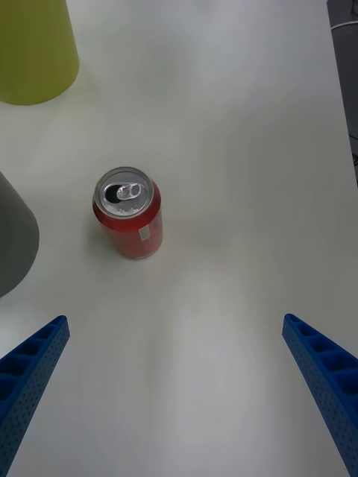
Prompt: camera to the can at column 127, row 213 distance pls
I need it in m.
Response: The depth is 0.267 m.

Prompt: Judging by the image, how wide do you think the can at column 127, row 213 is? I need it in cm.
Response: Best guess: 6.1 cm.

